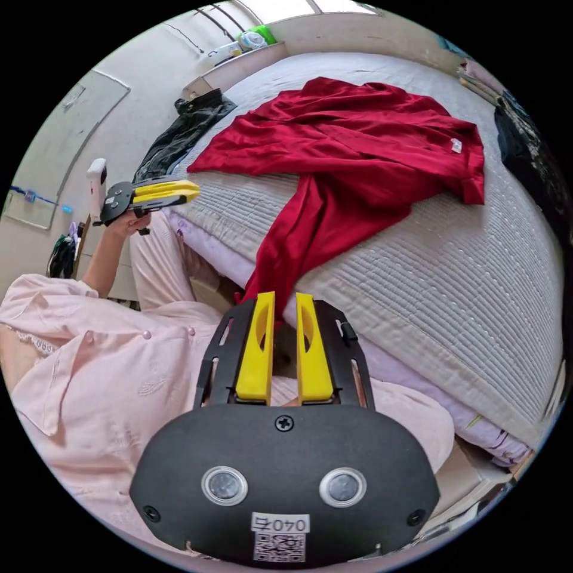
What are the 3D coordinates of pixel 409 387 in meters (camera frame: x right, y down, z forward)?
(0.153, 0.118, 0.157)

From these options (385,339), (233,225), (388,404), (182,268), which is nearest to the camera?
(388,404)

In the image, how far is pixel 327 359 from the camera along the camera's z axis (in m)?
0.072

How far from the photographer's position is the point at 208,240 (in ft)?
1.024

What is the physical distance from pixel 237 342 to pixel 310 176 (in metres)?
0.247

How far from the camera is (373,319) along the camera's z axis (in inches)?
7.23

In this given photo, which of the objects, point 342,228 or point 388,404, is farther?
point 342,228

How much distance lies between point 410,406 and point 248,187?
419mm

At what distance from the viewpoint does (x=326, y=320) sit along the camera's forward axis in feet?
0.299

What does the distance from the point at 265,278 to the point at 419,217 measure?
229 mm

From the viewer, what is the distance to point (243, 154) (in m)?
0.286

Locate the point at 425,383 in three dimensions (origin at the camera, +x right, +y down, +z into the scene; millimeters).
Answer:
(172, 113, 148)

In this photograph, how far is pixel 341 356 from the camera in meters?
0.072

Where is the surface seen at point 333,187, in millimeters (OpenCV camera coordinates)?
(67, -150, 208)

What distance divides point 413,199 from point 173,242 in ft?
1.828

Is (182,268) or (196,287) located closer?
(182,268)

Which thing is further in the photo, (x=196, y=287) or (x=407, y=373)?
(x=196, y=287)

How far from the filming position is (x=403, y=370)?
0.163 meters

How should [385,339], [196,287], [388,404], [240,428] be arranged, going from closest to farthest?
[240,428] < [388,404] < [385,339] < [196,287]

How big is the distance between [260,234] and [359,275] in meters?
0.162

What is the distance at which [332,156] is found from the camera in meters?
0.215

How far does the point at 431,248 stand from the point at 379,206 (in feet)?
0.280

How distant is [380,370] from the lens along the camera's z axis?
0.177 meters
